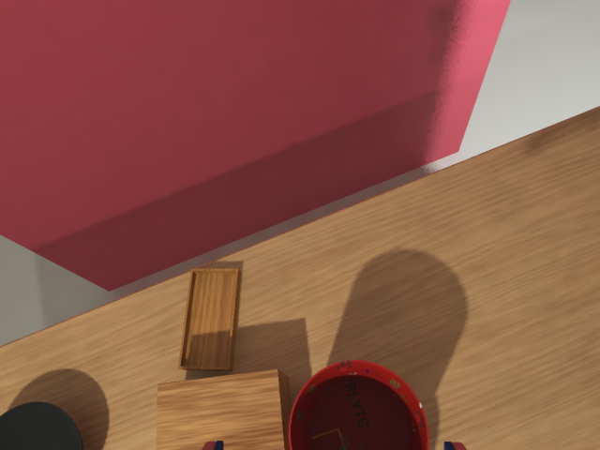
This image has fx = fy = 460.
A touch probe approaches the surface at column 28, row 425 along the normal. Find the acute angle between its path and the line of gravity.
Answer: 57°
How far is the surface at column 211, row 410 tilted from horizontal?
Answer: 0°
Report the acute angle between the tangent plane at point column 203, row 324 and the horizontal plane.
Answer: 0°
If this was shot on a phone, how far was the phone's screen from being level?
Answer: 25°
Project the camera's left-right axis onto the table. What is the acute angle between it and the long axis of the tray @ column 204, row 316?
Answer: 88°
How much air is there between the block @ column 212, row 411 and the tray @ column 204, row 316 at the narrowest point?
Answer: 0.01 m
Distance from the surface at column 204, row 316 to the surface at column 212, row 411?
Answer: 0.09 m
